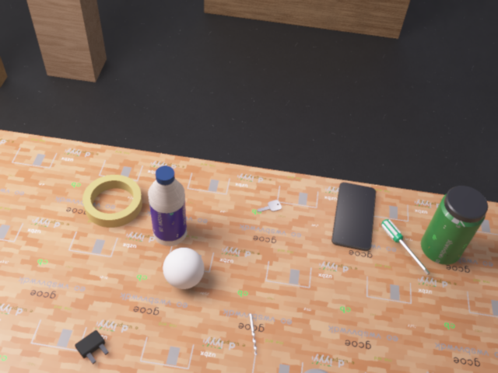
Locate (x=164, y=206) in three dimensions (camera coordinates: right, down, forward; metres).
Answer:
(-0.134, 0.032, 0.925)

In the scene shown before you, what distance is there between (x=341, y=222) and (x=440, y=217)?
179 mm

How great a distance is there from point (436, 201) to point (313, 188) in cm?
23.7

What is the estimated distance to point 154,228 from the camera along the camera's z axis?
993 millimetres

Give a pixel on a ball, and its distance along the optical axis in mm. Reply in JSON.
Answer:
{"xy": [184, 268], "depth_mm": 917}

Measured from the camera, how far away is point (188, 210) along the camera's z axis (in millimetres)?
1064

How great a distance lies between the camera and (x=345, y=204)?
1.083 metres

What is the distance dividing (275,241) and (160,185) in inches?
9.57

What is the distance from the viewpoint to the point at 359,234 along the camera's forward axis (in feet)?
3.421

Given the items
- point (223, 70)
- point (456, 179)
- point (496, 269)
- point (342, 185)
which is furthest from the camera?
point (223, 70)

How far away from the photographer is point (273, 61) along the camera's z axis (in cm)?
241.2

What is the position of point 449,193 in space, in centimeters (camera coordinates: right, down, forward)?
(32.4, 1.1, 94.1)

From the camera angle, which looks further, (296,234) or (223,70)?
(223,70)

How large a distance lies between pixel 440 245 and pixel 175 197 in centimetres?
45.1

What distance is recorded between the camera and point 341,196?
43.08 inches

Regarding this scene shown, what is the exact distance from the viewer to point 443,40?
2.571m

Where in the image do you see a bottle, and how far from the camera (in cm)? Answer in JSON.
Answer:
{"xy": [167, 207], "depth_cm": 92.8}

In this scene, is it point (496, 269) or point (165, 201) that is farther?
point (496, 269)

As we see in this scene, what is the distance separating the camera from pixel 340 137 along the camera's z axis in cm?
215.7
